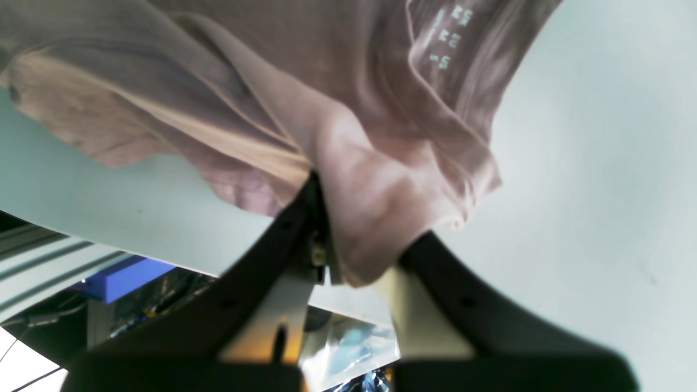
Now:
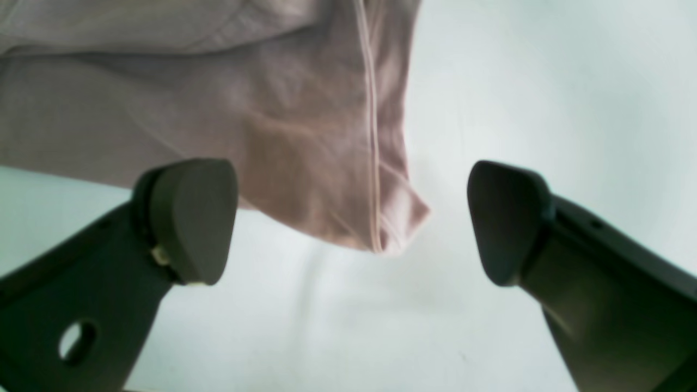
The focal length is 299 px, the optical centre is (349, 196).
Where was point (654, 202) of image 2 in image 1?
[690, 211]
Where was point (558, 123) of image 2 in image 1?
[634, 131]
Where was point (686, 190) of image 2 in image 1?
out of view
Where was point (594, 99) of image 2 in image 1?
[667, 118]
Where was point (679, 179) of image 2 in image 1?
out of view
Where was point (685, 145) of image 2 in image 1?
out of view
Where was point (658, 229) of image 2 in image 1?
[687, 233]
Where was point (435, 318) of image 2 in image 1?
[492, 269]
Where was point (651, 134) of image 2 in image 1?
out of view
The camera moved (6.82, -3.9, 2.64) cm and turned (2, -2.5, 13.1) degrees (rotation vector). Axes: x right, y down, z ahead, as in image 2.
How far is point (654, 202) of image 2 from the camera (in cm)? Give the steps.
In image 1: (690, 211)
Lens distortion: too large to triangulate
Estimated depth ≈ 15.8 cm
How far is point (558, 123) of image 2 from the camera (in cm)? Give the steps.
In image 1: (634, 131)
Lens distortion: small
Without the rotation = (634, 131) rotated by (-2, 2.5, -13.1) degrees = (634, 73)
Shift in x = 634 − 558 = 76 px
Pixels from centre = 634 − 349 = 285 px
Depth = (focal length × move right − pixels from centre × move ahead) ÷ shift = (299 × 6.82 − 285 × 2.64) ÷ 76 = (2039.18 − 752.4) ÷ 76 = 1286.78 ÷ 76 = 16.9 cm
